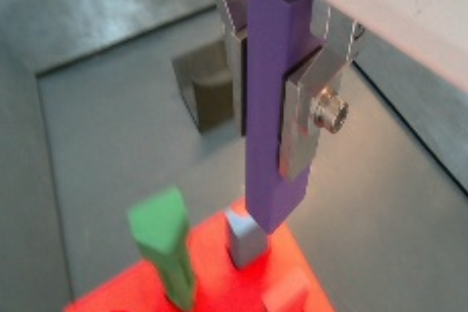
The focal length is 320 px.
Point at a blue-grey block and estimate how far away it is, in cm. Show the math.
Position in the image: (248, 242)
Edges: (244, 215), (250, 262)
Apparent size = sqrt((250 - 244)**2 + (262 - 215)**2) = 47 px
True size ~ 4.8 cm
Depth = focal length * true size / apparent size = 320 * 4.8 / 47 = 32.7 cm
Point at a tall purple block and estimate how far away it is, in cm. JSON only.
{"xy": [280, 37], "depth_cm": 10.8}
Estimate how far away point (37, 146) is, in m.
0.443
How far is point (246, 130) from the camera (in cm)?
15.2
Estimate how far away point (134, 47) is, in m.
0.575
